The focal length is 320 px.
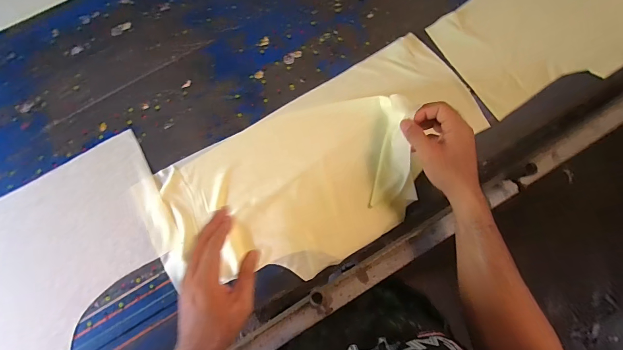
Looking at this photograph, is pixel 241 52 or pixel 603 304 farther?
pixel 603 304

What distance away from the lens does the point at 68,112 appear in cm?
53.6

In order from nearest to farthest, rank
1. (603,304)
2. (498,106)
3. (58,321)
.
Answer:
(58,321)
(498,106)
(603,304)

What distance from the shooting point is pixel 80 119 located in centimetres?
53.4

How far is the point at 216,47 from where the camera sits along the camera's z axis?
1.821 feet

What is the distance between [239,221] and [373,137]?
0.250m

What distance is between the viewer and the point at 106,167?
1.689 feet

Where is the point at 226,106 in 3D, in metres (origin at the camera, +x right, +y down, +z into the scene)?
(-0.144, -0.115, 0.538)

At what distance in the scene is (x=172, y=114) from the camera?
1.753 feet

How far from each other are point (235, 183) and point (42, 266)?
0.319m

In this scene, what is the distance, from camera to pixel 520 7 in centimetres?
55.2

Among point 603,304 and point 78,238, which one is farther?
point 603,304

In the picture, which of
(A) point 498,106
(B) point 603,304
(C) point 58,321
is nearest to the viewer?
(C) point 58,321

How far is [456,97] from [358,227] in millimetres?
268

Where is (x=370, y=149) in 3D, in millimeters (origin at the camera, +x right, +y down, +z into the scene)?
(95, -42, 507)

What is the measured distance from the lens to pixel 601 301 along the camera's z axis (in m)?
1.321

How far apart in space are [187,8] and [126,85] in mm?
177

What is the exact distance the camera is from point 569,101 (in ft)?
1.909

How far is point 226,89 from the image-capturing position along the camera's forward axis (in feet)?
1.780

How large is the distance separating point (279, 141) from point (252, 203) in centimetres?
10.9

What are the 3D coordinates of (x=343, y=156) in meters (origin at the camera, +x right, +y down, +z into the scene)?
(0.051, -0.029, 0.506)

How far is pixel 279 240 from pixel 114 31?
1.552 ft

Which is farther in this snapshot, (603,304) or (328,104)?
(603,304)
